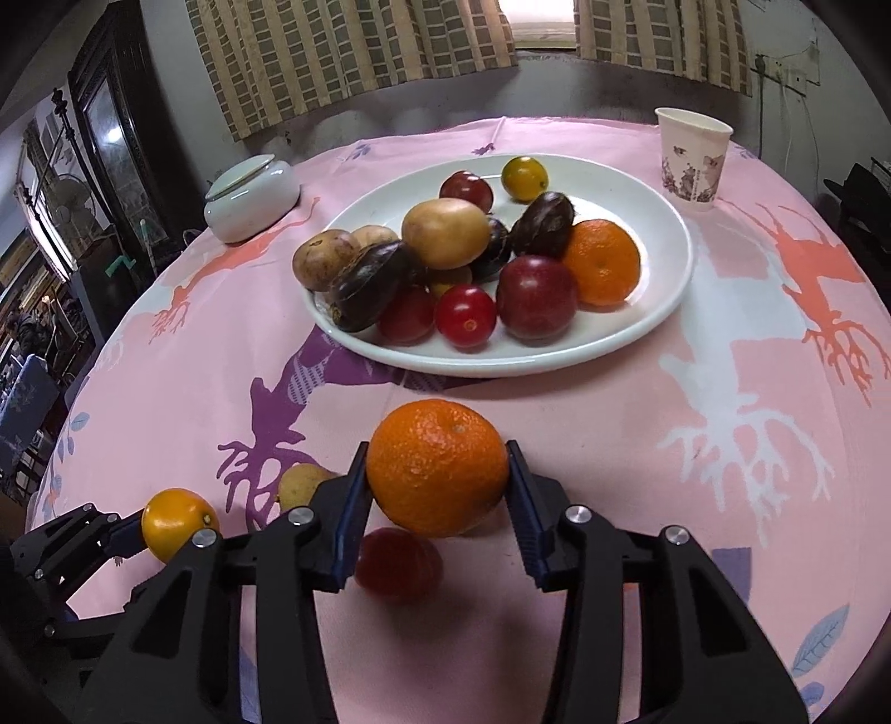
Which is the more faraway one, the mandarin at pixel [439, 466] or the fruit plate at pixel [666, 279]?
Probably the fruit plate.

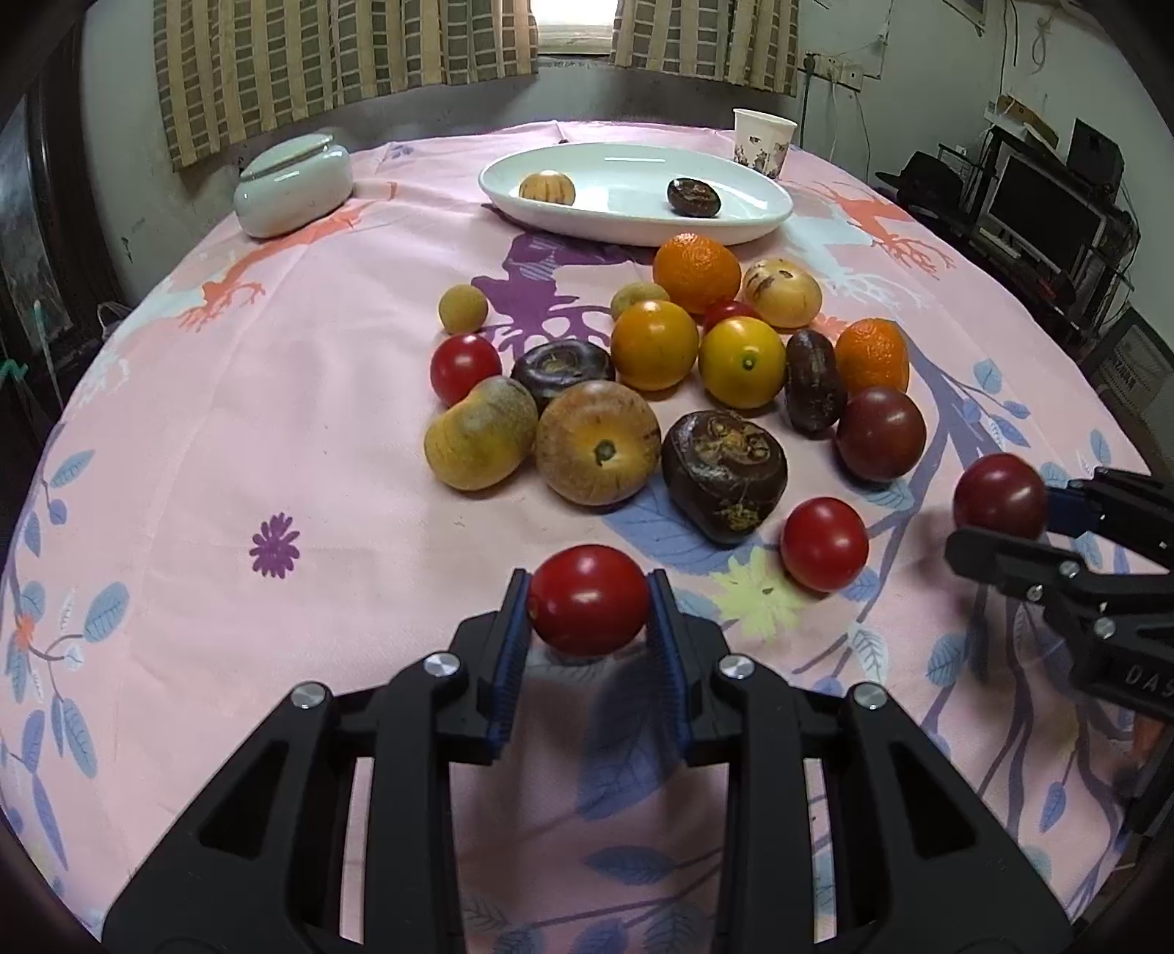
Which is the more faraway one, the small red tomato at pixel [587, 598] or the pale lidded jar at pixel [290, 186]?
Probably the pale lidded jar.

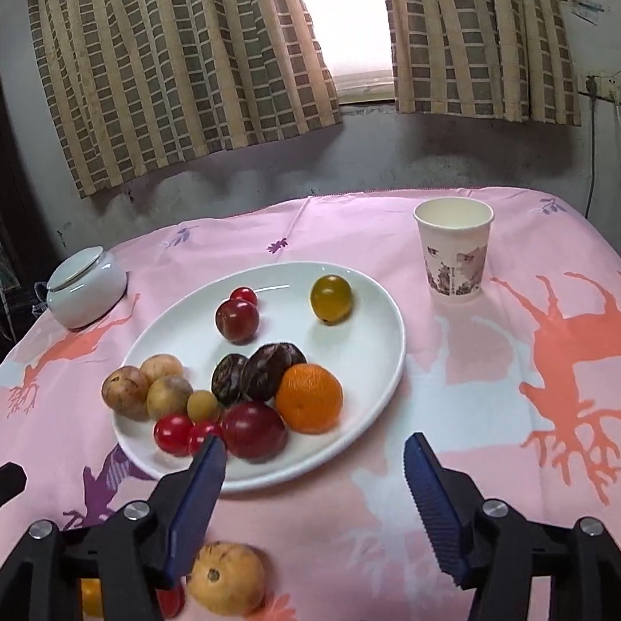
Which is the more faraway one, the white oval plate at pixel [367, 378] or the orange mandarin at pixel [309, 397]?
Probably the white oval plate.

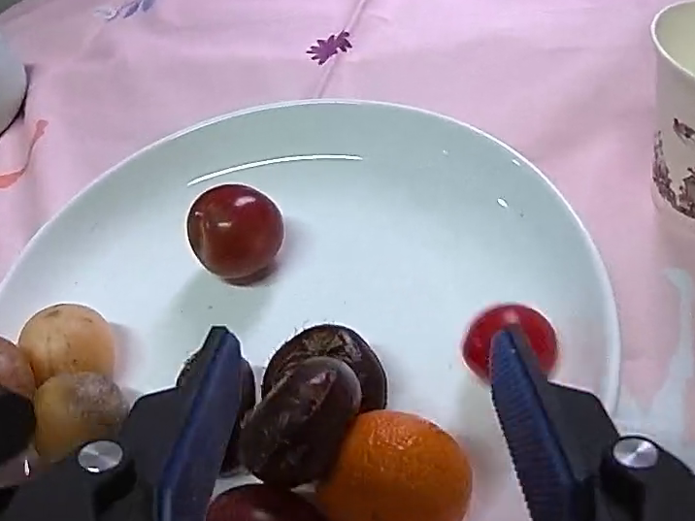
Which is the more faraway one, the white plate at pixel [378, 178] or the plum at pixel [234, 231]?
Probably the white plate.

